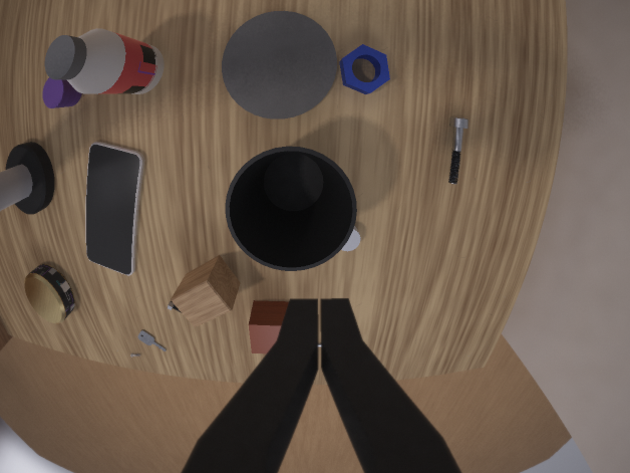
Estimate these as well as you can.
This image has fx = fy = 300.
<question>Estimate the distance from the camera to the coaster at pixel (279, 64). Give it in cm.</question>
<answer>23.0cm</answer>
<question>Quick one: depth of the block at pixel (207, 292), in cm?</question>
<answer>26.3cm</answer>
<question>Distance of the nut at pixel (376, 62) from the lens, in cm?</question>
<answer>22.4cm</answer>
<question>Say the depth of the phone at pixel (112, 206). Give it in cm.</question>
<answer>26.8cm</answer>
